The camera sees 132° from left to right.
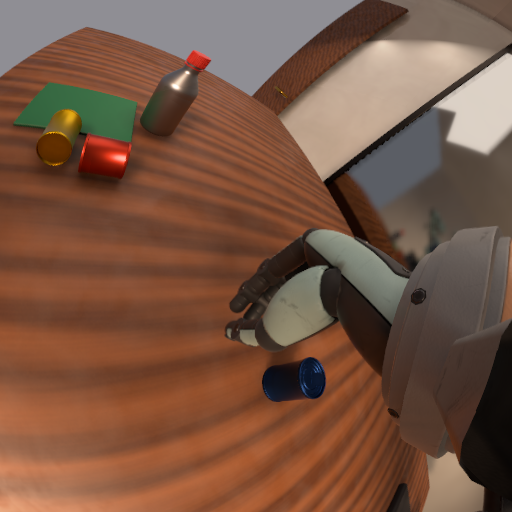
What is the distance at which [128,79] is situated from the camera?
1.027 ft

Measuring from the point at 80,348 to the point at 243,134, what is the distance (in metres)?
0.570

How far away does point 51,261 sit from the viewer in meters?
0.126

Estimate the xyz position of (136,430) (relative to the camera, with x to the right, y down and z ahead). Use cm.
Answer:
(-8.8, 12.9, 11.1)

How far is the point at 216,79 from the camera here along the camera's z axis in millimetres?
710

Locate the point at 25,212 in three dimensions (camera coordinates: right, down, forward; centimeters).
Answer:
(-20.5, -3.9, 11.8)

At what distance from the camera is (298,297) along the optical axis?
0.080 meters

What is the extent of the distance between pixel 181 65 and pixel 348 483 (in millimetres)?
1174

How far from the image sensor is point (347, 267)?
0.073 metres

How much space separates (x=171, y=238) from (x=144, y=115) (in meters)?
0.214

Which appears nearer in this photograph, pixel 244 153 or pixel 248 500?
pixel 248 500

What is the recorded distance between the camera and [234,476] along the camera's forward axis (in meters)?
0.129

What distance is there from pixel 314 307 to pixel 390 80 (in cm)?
144.1

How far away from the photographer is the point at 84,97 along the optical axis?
208 mm

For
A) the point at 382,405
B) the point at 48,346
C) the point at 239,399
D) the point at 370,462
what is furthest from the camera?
the point at 382,405

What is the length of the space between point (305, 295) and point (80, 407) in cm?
16.8

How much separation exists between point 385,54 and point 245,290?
5.306 ft

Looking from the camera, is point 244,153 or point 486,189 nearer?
point 244,153

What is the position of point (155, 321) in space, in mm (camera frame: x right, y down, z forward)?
(-86, 56, 171)

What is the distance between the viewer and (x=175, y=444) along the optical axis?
122mm

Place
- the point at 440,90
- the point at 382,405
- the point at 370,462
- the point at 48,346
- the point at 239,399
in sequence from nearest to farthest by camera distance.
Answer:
the point at 48,346 → the point at 239,399 → the point at 370,462 → the point at 382,405 → the point at 440,90

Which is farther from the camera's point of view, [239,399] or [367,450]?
[367,450]

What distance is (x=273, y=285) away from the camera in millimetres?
146
